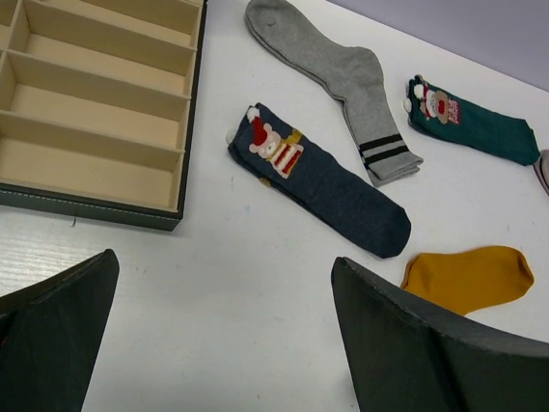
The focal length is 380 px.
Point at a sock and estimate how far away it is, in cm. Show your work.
Position in the image: (466, 283)
Edges: (464, 252), (471, 310)
Size in pixels = sqrt((471 - 464)^2 + (310 - 252)^2) = 58 px
True size: about 7.6 cm
Distance from the camera = focal length * true size / size in pixels = 380 * 7.6 / 58 = 49.8 cm
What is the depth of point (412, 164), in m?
0.49
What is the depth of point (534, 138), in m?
0.62
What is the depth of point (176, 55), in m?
0.40
